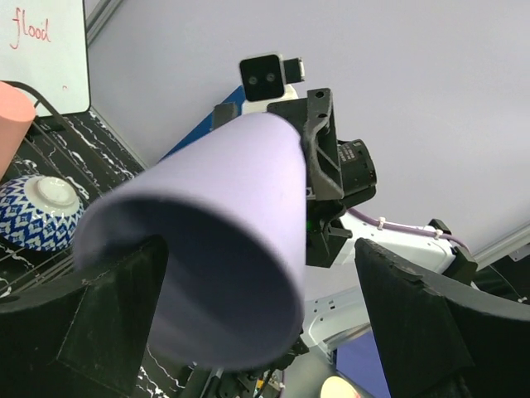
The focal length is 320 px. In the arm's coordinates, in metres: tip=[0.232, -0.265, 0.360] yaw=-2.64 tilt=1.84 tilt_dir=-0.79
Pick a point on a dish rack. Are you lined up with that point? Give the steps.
Dish rack: pixel (26, 269)
Spot straight below the gripper: (231, 268)
Offset right in the image ≈ -0.083 m
Offset up in the image ≈ 0.205 m
Image right, in the arm's axes = (cos(yaw), sin(yaw)) = (cos(-2.64), sin(-2.64)) = (-0.877, -0.481)
Image up, in the arm's axes = (-sin(yaw), cos(yaw)) = (0.481, -0.877)
Move = offset right × image right + offset up × image up = -0.083 × (-0.877, -0.481) + 0.205 × (0.481, -0.877) = (0.171, -0.140) m
Goal = tip + move = (0.232, -0.265) + (0.171, -0.140) = (0.403, -0.405) m
Distance to move = √(0.171² + (-0.140)²) = 0.221 m
Lined up (within 0.02 m)? 0.221 ≥ 0.02, so no
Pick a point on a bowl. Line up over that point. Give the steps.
Bowl: pixel (41, 207)
Spot straight below the gripper: (231, 268)
Offset right in the image ≈ -0.118 m
Offset up in the image ≈ 0.231 m
Image right, in the arm's axes = (cos(yaw), sin(yaw)) = (cos(-2.64), sin(-2.64)) = (-0.877, -0.481)
Image up, in the arm's axes = (-sin(yaw), cos(yaw)) = (0.481, -0.877)
Move = offset right × image right + offset up × image up = -0.118 × (-0.877, -0.481) + 0.231 × (0.481, -0.877) = (0.215, -0.146) m
Goal = tip + move = (0.232, -0.265) + (0.215, -0.146) = (0.447, -0.411) m
Distance to move = √(0.215² + (-0.146)²) = 0.260 m
Lined up already (within 0.02 m)? 0.260 ≥ 0.02, so no
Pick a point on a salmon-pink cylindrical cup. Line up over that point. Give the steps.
Salmon-pink cylindrical cup: pixel (17, 109)
Spot straight below the gripper: (231, 268)
Offset right in the image ≈ -0.203 m
Offset up in the image ≈ 0.246 m
Image right, in the arm's axes = (cos(yaw), sin(yaw)) = (cos(-2.64), sin(-2.64)) = (-0.877, -0.481)
Image up, in the arm's axes = (-sin(yaw), cos(yaw)) = (0.481, -0.877)
Move = offset right × image right + offset up × image up = -0.203 × (-0.877, -0.481) + 0.246 × (0.481, -0.877) = (0.296, -0.118) m
Goal = tip + move = (0.232, -0.265) + (0.296, -0.118) = (0.528, -0.383) m
Distance to move = √(0.296² + (-0.118)²) = 0.319 m
Lined up already (within 0.02 m)? 0.319 ≥ 0.02, so no
